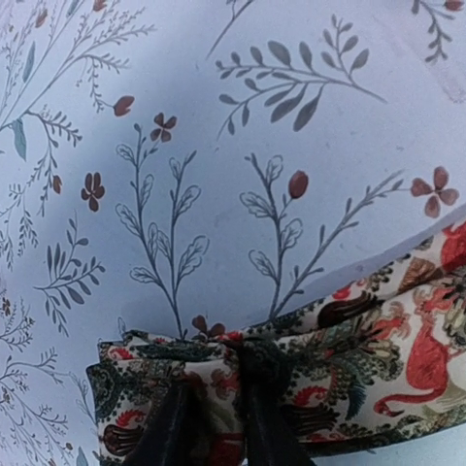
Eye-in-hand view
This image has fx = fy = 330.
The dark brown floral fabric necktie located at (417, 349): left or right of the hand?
Confirmed: right.
